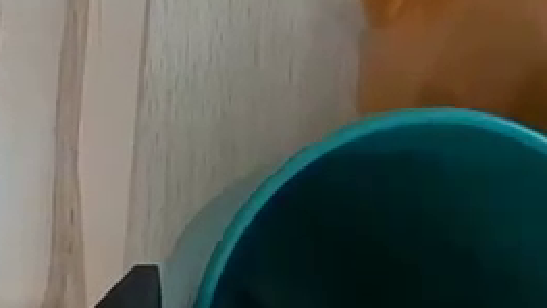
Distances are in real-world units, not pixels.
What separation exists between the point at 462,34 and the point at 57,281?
0.243 metres

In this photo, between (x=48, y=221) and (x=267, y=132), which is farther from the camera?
(x=48, y=221)

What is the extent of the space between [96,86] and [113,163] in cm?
4.0

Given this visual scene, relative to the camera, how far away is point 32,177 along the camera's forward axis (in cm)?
32.5

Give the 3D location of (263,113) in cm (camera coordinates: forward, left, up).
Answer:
(21.0, 0.4, 1.2)

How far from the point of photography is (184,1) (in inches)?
8.08

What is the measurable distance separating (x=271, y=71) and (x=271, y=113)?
0.042ft

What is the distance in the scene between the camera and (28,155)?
1.066 ft

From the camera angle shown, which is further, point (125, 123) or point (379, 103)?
point (125, 123)

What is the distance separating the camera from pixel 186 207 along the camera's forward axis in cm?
20.0

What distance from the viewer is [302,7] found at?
21.6 cm

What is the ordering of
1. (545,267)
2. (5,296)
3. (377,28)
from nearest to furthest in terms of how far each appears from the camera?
1. (545,267)
2. (377,28)
3. (5,296)

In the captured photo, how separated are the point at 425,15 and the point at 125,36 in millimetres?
210

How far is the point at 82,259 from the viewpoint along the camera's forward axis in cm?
32.9

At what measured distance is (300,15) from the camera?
0.216 meters

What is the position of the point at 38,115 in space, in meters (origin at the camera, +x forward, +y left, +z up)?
(0.328, 0.118, 0.020)

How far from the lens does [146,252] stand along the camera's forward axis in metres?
0.196
